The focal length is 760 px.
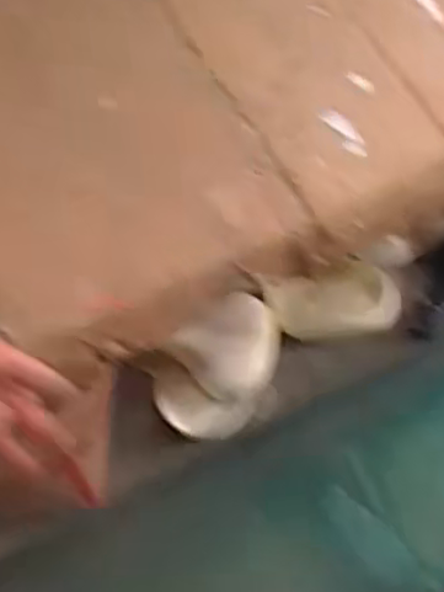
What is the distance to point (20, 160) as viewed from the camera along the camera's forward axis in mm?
928

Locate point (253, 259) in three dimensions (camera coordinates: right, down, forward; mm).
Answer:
(37, -43, 854)

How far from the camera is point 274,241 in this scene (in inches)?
33.27

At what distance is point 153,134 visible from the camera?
93.0 cm

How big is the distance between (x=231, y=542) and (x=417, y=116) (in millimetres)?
803

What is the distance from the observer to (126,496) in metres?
1.375

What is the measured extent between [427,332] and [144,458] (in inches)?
22.24

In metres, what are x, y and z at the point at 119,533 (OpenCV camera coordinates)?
(-0.172, 0.404, 1.359)

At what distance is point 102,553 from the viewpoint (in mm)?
1351

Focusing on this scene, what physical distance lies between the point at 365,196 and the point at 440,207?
0.102m

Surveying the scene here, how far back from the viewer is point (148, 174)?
0.865m

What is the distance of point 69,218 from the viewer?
880 millimetres

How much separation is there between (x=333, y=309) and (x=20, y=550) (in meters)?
0.671

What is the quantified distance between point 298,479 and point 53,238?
67.9 centimetres

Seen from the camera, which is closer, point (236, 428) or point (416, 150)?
point (416, 150)

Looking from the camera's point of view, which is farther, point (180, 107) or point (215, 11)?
point (215, 11)

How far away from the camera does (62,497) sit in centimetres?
120.2

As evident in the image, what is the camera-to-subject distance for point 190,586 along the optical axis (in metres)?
1.332

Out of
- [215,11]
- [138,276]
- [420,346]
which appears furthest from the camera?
[420,346]

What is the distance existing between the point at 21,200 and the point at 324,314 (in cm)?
62.5

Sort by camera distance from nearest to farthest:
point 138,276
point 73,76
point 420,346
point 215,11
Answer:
point 138,276 → point 73,76 → point 215,11 → point 420,346

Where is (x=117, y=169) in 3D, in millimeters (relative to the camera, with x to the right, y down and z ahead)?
(-121, -149, 887)

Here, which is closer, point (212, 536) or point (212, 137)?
point (212, 137)
